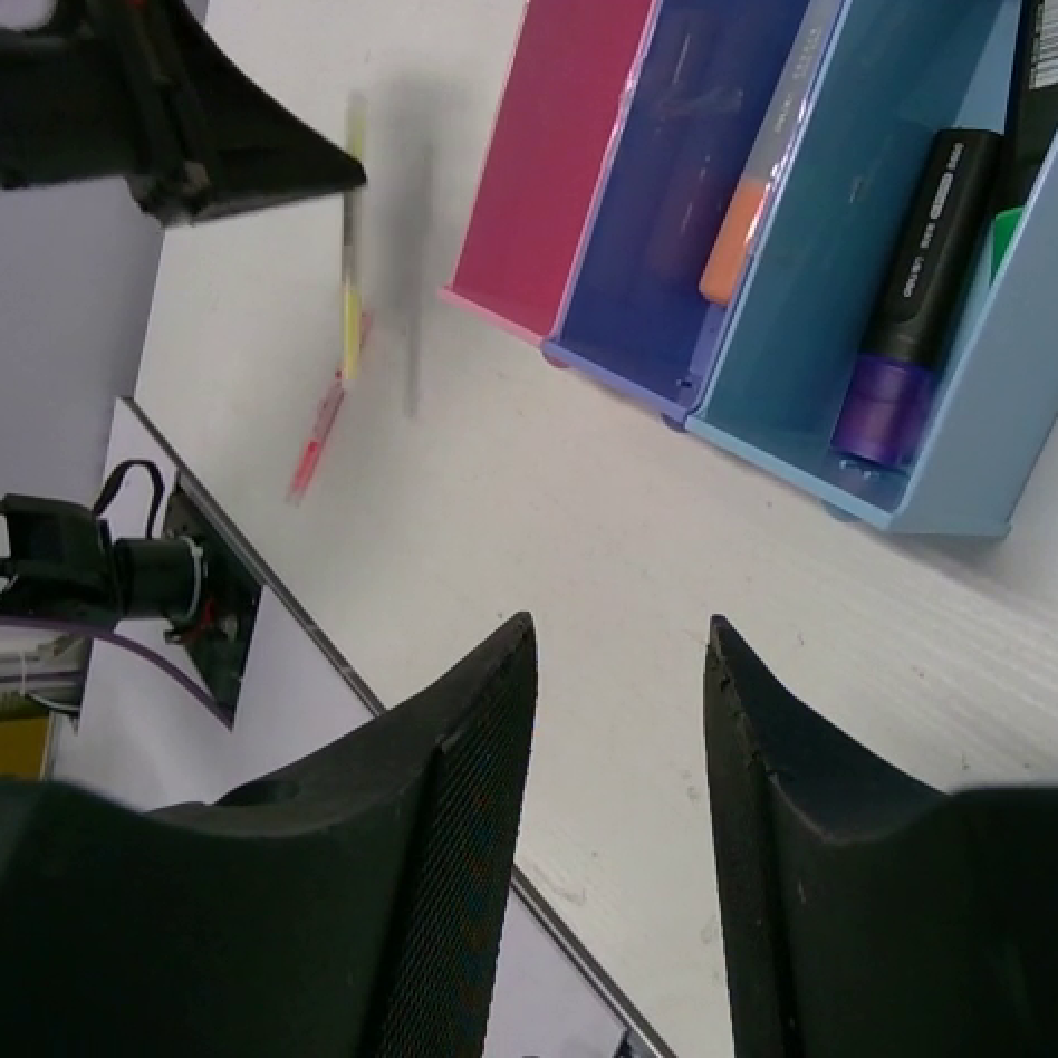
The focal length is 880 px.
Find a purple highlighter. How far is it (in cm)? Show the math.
Position in the image: (907, 338)
Edges: (886, 283), (957, 305)
Size in pixels = sqrt((957 - 886)^2 + (305 - 283)^2) = 74 px
Physical size ≈ 2.3 cm
Depth = focal length * physical size / size in pixels = 880 * 2.3 / 74 = 27.4 cm
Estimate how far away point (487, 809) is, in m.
0.10
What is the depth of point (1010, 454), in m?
0.24
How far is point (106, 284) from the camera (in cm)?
81.9
